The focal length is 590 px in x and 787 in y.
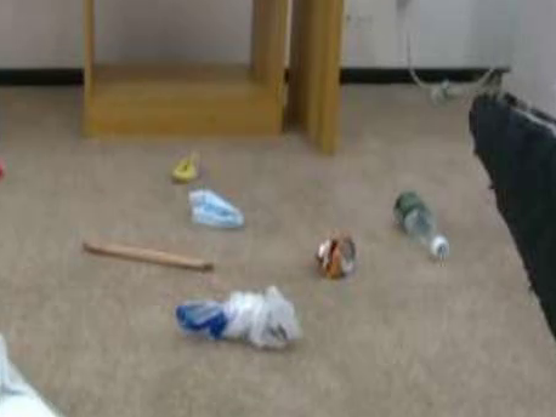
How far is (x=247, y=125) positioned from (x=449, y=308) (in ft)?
2.663

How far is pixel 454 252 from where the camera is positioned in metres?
1.285

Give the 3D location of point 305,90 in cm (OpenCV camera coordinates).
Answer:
(7.7, -27.4, 177.9)

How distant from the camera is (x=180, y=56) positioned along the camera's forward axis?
6.890 ft

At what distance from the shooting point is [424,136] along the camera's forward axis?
1.871 m

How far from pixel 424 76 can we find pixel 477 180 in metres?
0.849

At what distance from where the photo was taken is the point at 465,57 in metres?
2.420

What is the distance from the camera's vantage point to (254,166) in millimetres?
1550

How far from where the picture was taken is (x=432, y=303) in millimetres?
1117

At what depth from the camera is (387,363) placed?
96.4cm

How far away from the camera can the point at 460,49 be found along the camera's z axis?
2405 mm

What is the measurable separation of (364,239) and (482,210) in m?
0.348

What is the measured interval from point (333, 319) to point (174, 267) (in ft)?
1.006

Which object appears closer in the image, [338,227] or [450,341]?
[450,341]

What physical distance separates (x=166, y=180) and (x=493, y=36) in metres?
1.584

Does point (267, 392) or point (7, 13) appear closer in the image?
point (267, 392)

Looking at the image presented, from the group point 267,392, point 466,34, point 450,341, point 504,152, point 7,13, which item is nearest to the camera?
point 504,152

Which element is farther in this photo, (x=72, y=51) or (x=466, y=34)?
(x=466, y=34)

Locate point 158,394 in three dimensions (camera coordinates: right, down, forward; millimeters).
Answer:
(-175, 200, 841)

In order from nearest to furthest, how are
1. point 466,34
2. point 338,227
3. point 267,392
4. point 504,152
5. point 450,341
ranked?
1. point 504,152
2. point 267,392
3. point 450,341
4. point 338,227
5. point 466,34

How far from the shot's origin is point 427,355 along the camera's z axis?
994 mm

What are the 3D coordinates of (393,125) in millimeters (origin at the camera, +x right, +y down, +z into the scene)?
(365, -208, 1936)

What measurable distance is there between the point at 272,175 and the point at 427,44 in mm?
1122
